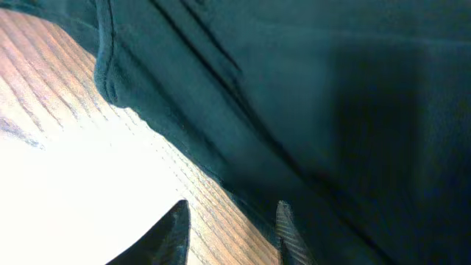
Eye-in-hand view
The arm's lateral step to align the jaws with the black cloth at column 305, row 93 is 0.049 m right.
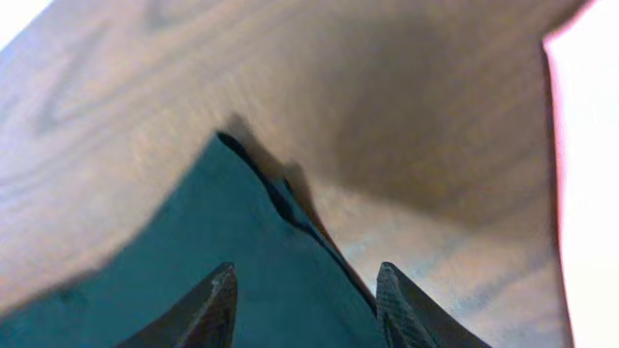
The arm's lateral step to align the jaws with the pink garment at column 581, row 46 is 0.115 m right.
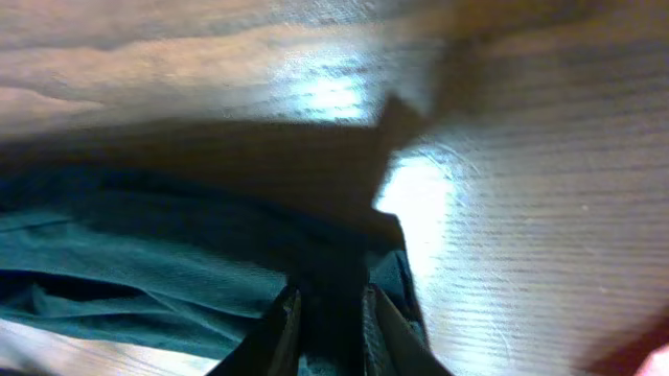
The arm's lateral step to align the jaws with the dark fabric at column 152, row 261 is 0.072 m left.
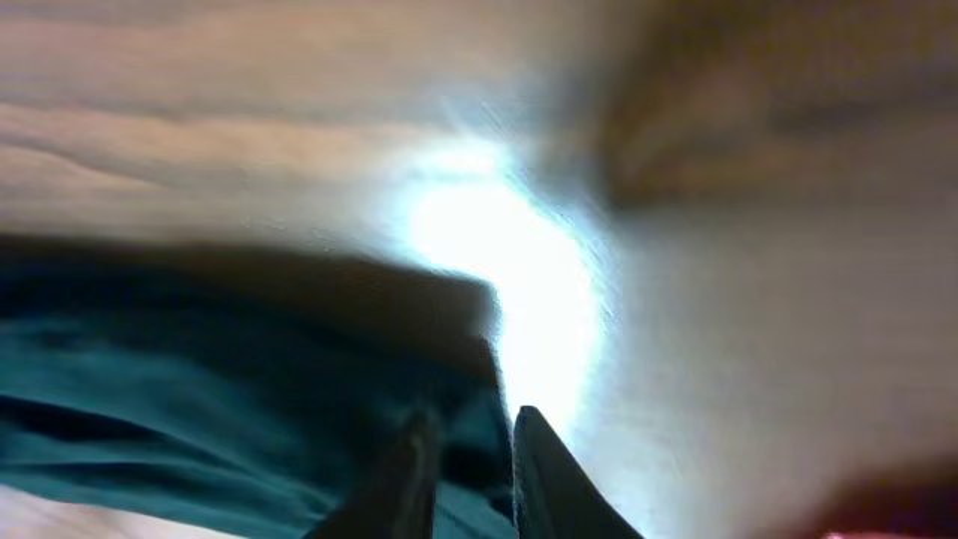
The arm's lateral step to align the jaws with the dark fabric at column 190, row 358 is 0.086 m left.
